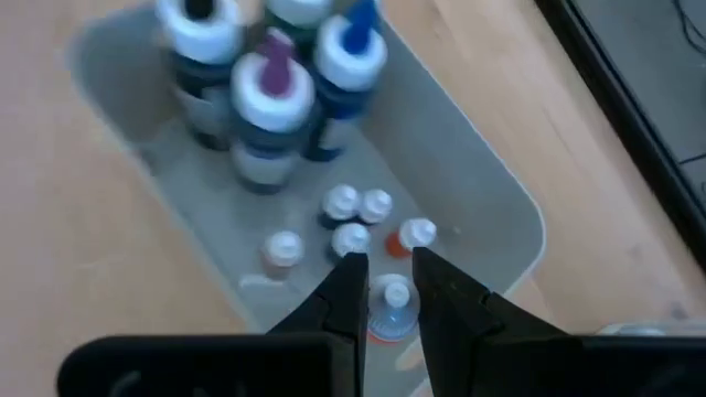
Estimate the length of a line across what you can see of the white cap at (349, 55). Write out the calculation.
Actual size ≈ 3.1 cm
Edge pixels: (317, 41), (381, 70)
Size in the image = √((381 − 317)² + (70 − 41)²) = 70 px
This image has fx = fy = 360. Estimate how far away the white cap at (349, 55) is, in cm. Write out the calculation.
Distance from the camera = focal length × actual size ÷ size in the image = 360 × 3.1 ÷ 70 = 15.9 cm
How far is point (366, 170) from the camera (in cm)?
24.4
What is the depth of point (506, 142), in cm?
28.6
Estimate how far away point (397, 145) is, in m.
0.23
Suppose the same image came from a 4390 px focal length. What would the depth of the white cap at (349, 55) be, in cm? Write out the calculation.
Distance from the camera = focal length × actual size ÷ size in the image = 4390 × 3.1 ÷ 70 = 194.4 cm
